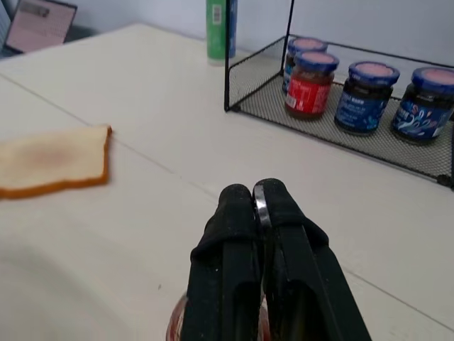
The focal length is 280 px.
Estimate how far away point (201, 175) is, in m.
0.310
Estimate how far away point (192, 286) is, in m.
0.060
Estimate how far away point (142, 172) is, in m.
0.312
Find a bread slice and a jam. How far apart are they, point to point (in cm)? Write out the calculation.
Bread slice: pixel (43, 163), depth ≈ 30.1 cm
Jam: pixel (367, 87), depth ≈ 33.1 cm
Gap in the image plane ≈ 37.9 cm
Depth gap = 33.1 - 30.1 = 3.0 cm
Distance = √(gap in the image plane² + depth gap²) = √(37.9² + 3.0²) = 38.0 cm
